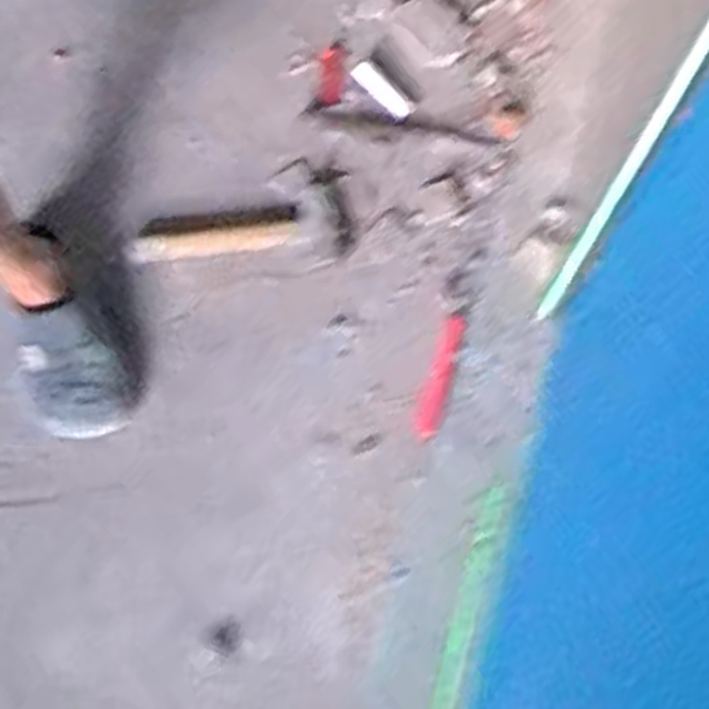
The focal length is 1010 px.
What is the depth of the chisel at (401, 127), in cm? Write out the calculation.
Endpoints: (304, 116), (496, 137)
Physical size: about 22.2 cm
Size in the image = sqrt((496 - 304)^2 + (137 - 116)^2) = 193 px
Distance = focal length * physical size / size in the image = 1010 * 22.2 / 193 = 116.2 cm
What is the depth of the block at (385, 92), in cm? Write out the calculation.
Endpoints: (356, 64), (407, 116)
Physical size: about 8.5 cm
Size in the image = sqrt((407 - 356)^2 + (116 - 64)^2) = 73 px
Distance = focal length * physical size / size in the image = 1010 * 8.5 / 73 = 117.6 cm
